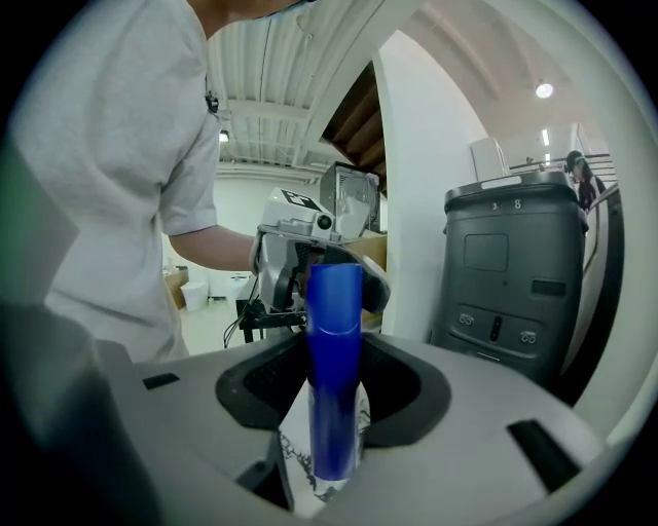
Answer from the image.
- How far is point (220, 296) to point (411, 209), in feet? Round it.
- 11ft.
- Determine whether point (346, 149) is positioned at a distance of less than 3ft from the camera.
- No.
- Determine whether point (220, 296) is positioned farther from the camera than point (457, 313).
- Yes.
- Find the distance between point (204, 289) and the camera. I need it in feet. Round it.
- 7ft.
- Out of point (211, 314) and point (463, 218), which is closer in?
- Point (463, 218).
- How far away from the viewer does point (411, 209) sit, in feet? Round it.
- 2ft.
